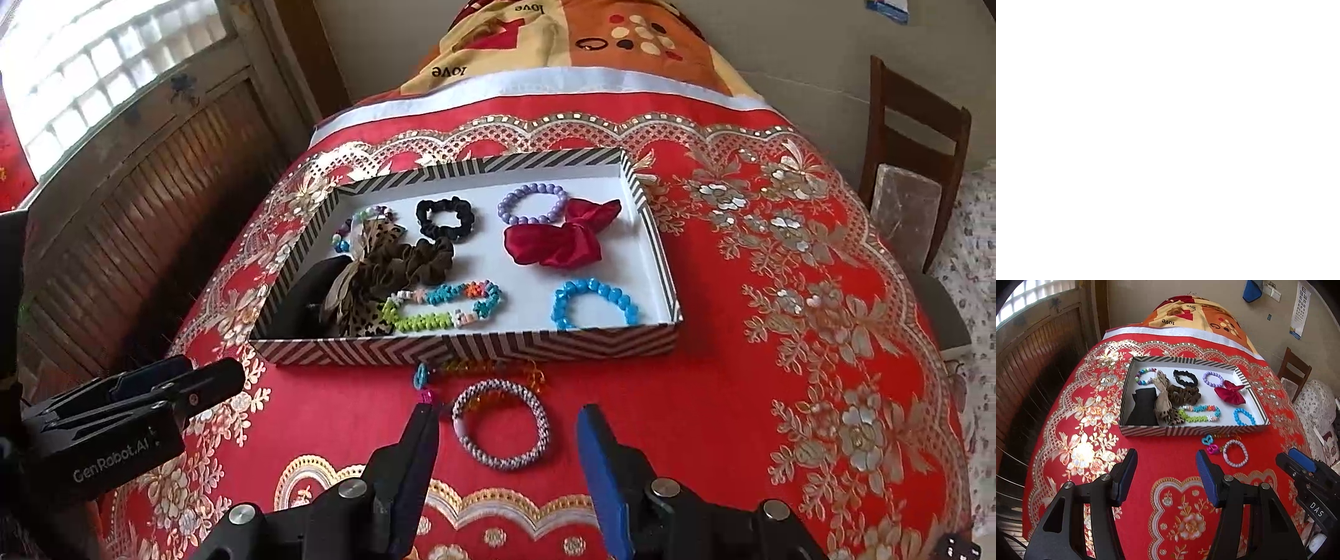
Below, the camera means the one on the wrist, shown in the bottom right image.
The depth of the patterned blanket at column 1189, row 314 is 440mm.
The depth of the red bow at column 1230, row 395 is 296mm.
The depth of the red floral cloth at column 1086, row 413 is 259mm.
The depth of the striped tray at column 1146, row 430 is 219mm.
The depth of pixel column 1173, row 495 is 190mm.
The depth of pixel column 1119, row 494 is 68mm.
